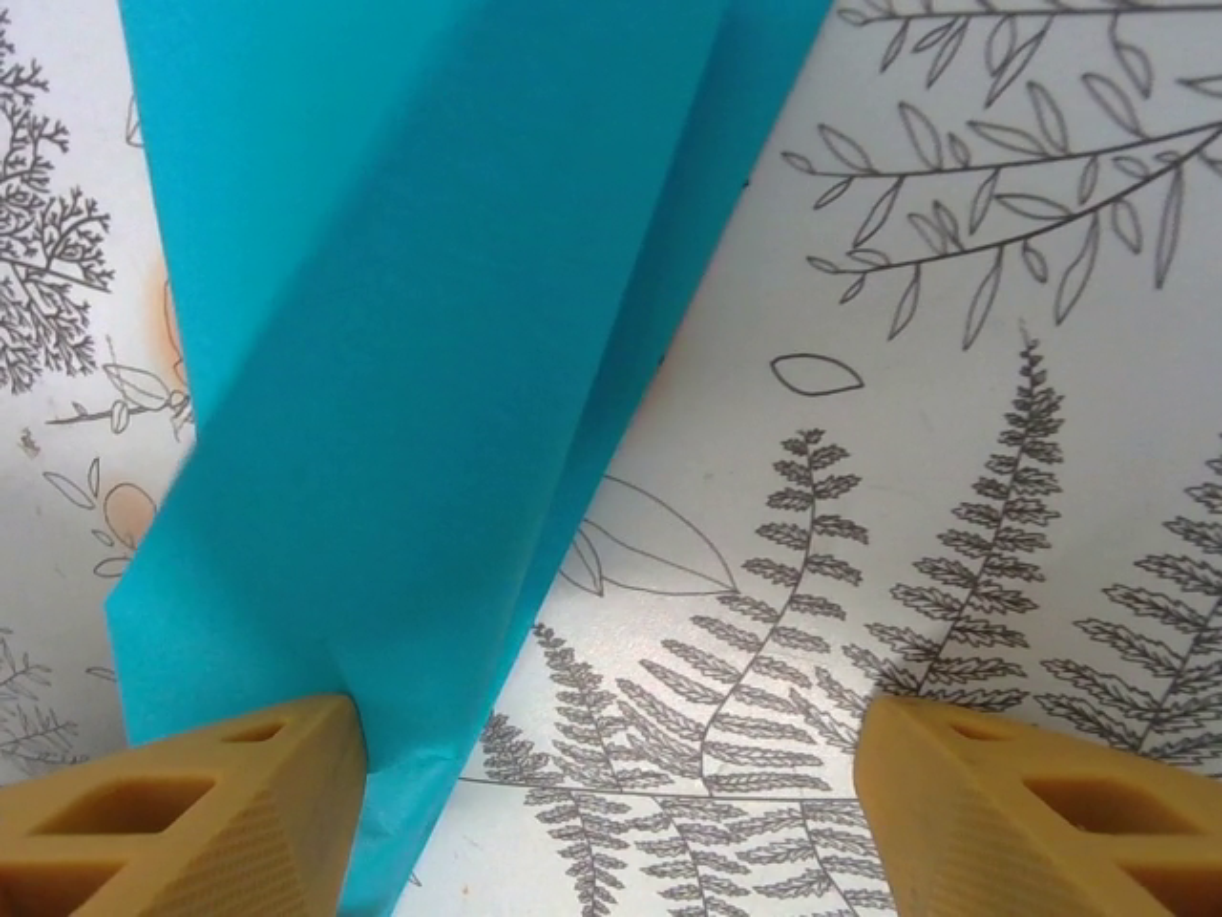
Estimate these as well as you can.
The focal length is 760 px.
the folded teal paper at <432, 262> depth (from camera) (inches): 3.2
